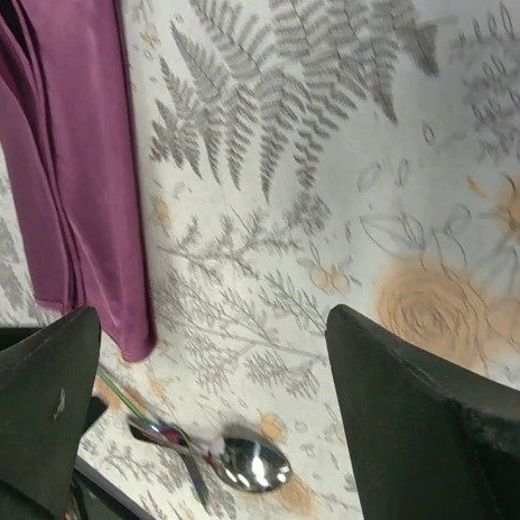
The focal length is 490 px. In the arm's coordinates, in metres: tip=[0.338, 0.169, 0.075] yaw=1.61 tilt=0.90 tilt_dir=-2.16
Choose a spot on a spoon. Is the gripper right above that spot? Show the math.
Spoon: pixel (248, 463)
Where the gripper would land: (342, 253)
Error right in the image ≈ -0.040 m
Error up in the image ≈ -0.137 m
Image right, in the arm's axes = (cos(yaw), sin(yaw)) = (cos(1.61), sin(1.61)) = (-0.039, 0.999)
Image up, in the arm's axes = (-sin(yaw), cos(yaw)) = (-0.999, -0.039)
Move = error right × image right + error up × image up = -0.040 × (-0.039, 0.999) + (-0.137) × (-0.999, -0.039) = (0.138, -0.035) m
Target = tip + move = (0.338, 0.169) + (0.138, -0.035) = (0.476, 0.134) m
Distance to move = √(0.138² + (-0.035)²) = 0.142 m
Lined up (within 0.02 m)? 0.142 ≥ 0.02, so no
